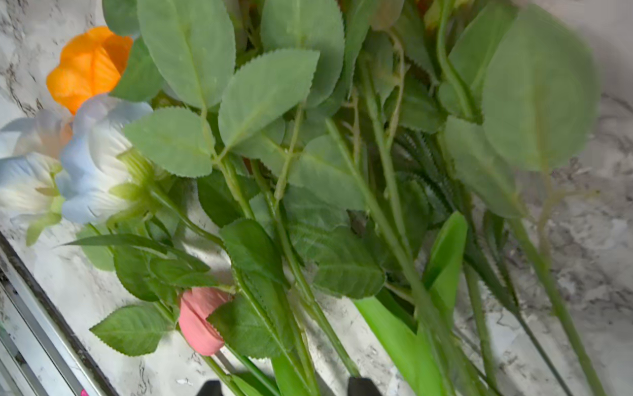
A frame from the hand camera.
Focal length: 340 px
Input: Need depth of the spot at <624, 179> from the camera.
Output: It's about 19.8 cm away.
Input: Measure the straight-line distance from the spot at <28, 305> to the spot at <376, 372>.
Output: I get 27.6 cm.
Input: Checking: how far is the spot at <28, 305> from my camera right now?
Output: It's about 25.1 cm away.
